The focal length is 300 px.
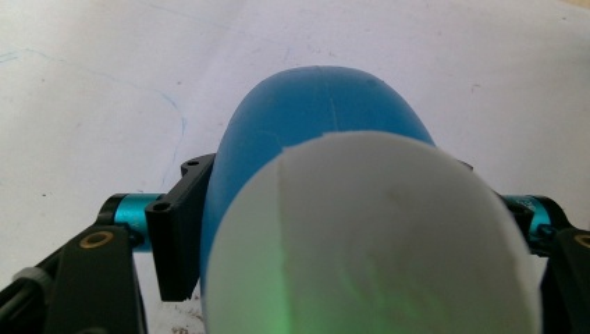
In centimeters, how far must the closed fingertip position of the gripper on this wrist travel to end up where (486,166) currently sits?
17.7

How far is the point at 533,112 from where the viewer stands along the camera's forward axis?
0.237m

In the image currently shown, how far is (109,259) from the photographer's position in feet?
0.234

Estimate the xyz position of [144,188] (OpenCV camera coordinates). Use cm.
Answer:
(-11.2, 1.6, 22.3)

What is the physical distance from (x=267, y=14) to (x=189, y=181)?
0.205 meters

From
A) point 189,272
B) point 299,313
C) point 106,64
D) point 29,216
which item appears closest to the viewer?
point 299,313

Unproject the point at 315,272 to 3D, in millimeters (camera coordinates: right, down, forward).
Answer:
(4, 20, 58)

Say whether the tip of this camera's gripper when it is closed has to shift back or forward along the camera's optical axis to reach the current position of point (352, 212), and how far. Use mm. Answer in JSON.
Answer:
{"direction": "back", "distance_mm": 49}

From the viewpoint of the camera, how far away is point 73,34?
250mm

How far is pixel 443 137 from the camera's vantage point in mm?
232

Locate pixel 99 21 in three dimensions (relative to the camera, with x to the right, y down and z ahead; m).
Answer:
(-0.165, -0.123, 0.253)

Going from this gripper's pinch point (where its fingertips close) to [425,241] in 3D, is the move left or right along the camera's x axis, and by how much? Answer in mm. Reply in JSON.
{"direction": "right", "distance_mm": 17}

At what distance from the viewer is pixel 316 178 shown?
69 mm

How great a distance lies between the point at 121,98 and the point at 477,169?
0.281m

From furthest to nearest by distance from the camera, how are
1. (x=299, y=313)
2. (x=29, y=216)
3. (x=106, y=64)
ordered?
1. (x=106, y=64)
2. (x=29, y=216)
3. (x=299, y=313)

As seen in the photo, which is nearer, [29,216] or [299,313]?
[299,313]

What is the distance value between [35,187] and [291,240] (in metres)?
0.251

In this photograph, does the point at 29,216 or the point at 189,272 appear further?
the point at 29,216

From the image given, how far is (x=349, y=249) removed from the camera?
60 millimetres

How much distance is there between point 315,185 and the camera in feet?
0.224

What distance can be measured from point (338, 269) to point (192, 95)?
0.216 m

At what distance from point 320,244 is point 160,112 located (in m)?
0.215

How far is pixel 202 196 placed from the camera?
104 mm

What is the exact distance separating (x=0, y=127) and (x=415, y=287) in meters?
0.310

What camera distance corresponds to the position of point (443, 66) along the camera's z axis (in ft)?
0.804

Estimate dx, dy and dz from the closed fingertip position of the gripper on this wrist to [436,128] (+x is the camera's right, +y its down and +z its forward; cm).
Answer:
(10.0, -3.7, 12.0)
